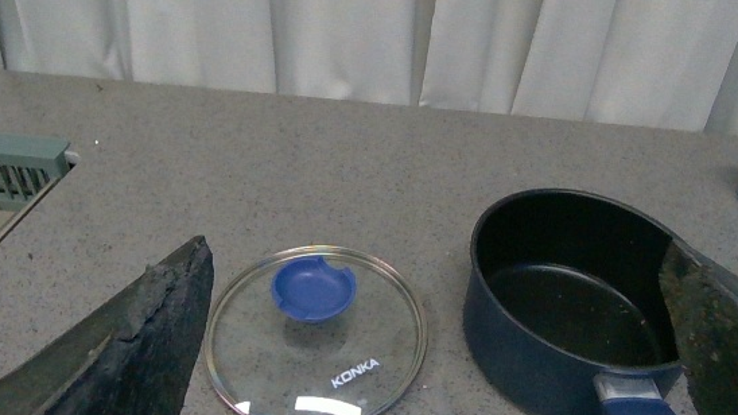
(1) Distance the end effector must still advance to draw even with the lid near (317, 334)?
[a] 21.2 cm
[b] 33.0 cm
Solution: [a] 21.2 cm
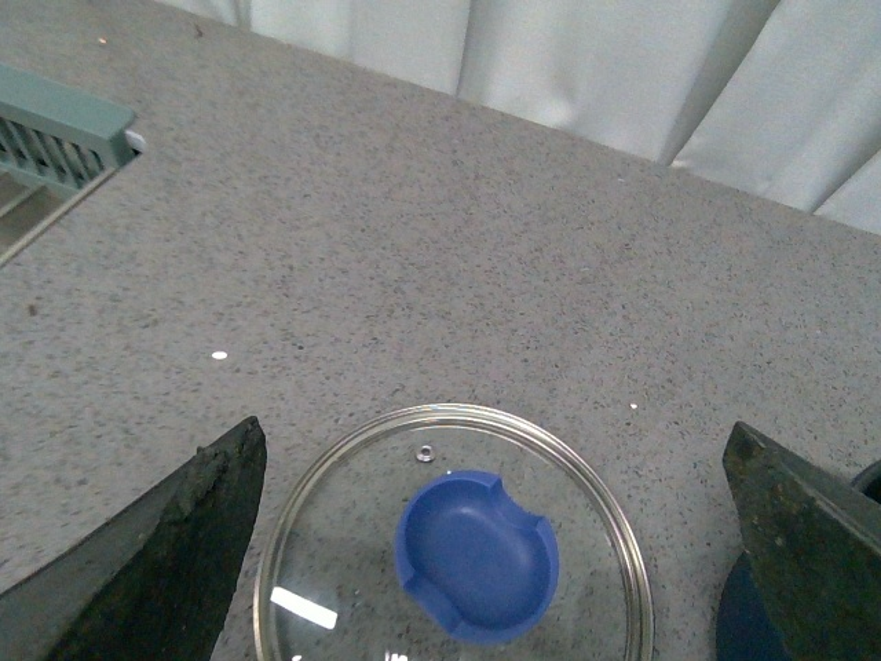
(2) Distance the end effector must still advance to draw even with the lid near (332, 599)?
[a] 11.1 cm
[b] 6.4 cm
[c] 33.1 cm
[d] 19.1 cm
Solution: [b] 6.4 cm
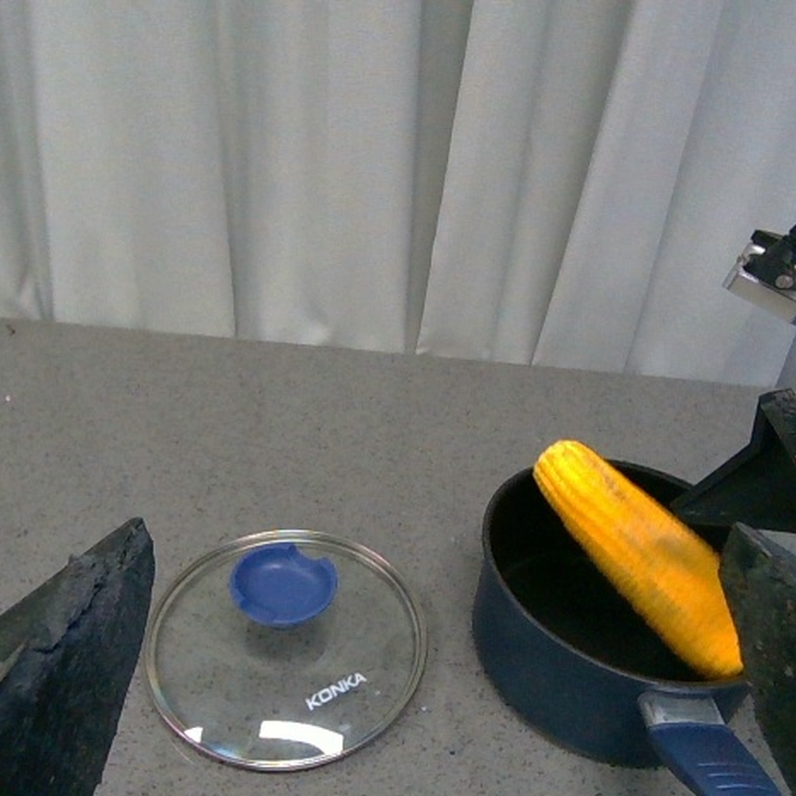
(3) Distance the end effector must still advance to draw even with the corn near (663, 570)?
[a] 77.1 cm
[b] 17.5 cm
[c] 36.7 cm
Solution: [b] 17.5 cm
